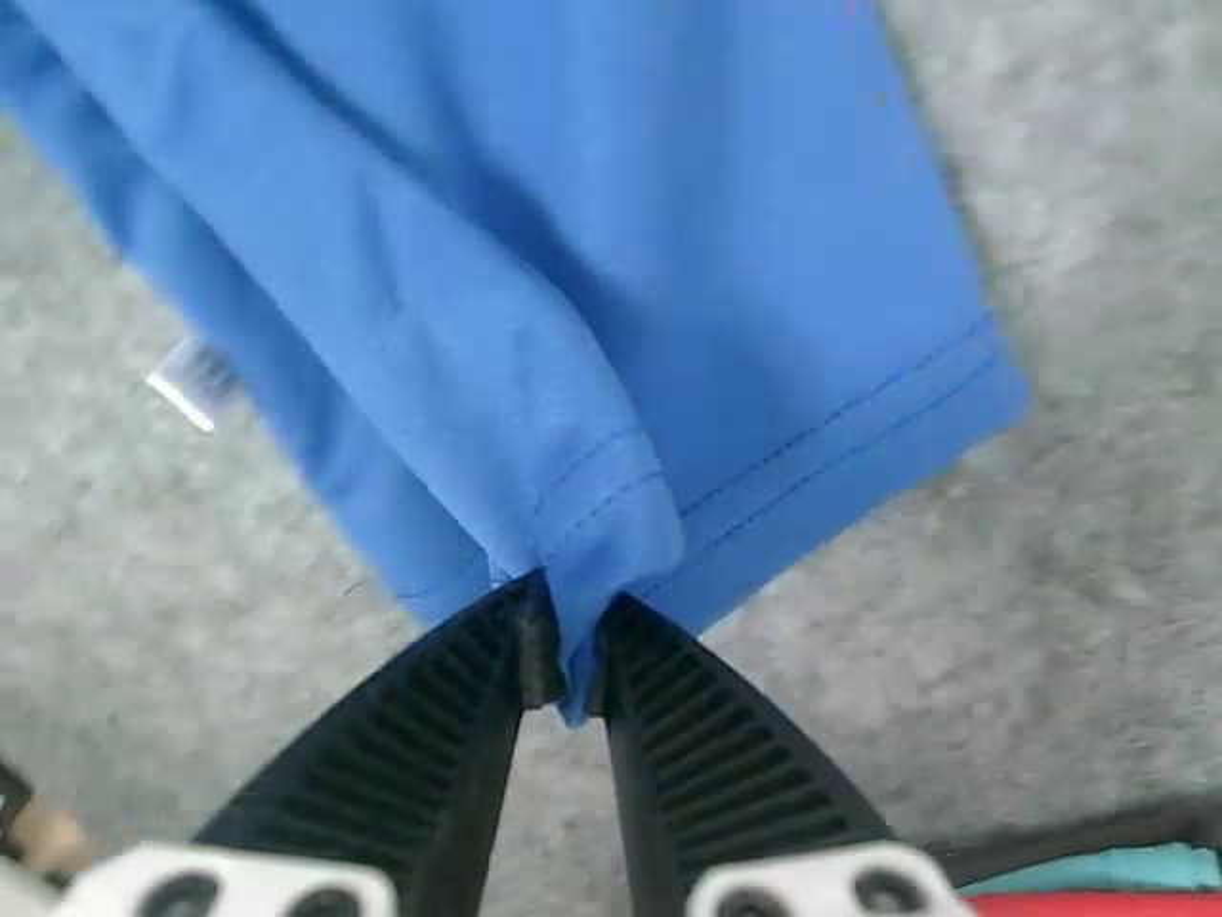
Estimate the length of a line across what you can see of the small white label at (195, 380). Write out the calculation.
Actual size: about 1.5 cm
Edges: (168, 355), (226, 408)
Size in the image = sqrt((226 - 168)^2 + (408 - 355)^2) = 79 px
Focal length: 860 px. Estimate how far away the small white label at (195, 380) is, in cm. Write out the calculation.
Distance from the camera = focal length * actual size / size in the image = 860 * 1.5 / 79 = 16.3 cm
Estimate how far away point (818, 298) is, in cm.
15.9
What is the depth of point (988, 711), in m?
0.211
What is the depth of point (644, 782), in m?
0.092
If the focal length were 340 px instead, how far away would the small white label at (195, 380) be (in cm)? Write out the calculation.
Distance from the camera = focal length * actual size / size in the image = 340 * 1.5 / 79 = 6.5 cm
